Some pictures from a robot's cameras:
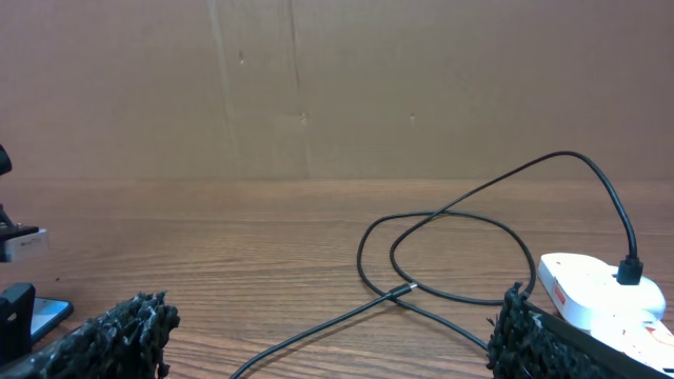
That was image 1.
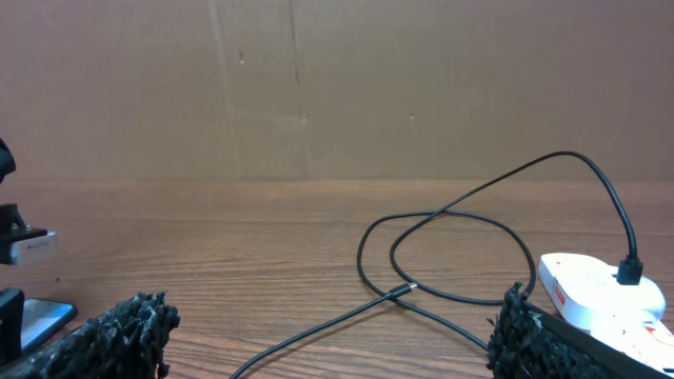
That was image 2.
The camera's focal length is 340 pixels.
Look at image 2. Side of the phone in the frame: left.
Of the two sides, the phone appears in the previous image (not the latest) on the left.
